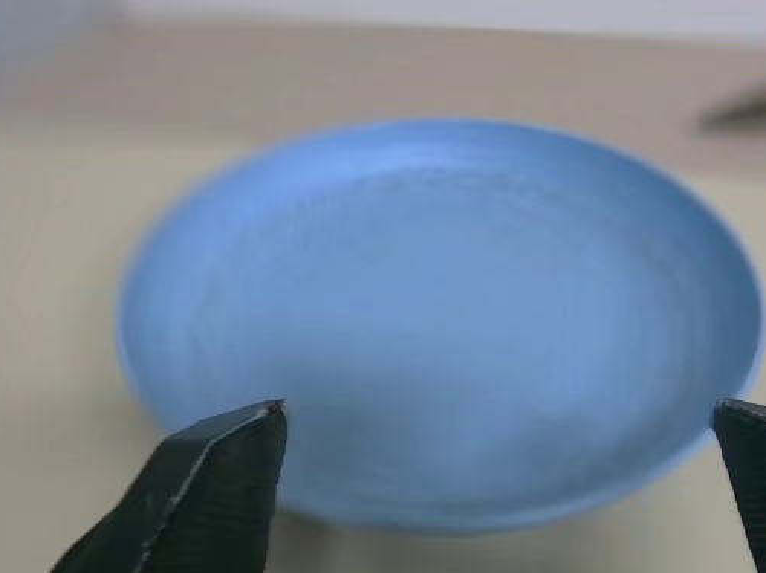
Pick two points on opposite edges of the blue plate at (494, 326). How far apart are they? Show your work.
Actual size ≈ 18.6 cm
Edge pixels: (118, 310), (763, 339)
Size in the image = sqrt((763 - 118)^2 + (339 - 310)^2) = 646 px
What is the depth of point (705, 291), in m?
0.196
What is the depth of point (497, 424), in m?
0.169
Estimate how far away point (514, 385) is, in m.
0.180
